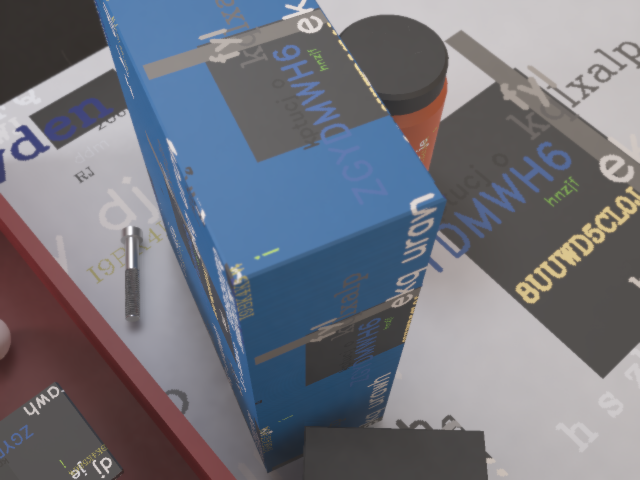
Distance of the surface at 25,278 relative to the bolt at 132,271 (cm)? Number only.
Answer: 6.1
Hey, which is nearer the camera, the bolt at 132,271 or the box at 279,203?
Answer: box
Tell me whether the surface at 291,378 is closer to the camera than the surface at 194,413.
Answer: Yep.
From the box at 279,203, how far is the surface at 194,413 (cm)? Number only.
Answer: 21.0
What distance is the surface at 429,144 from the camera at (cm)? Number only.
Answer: 39.3
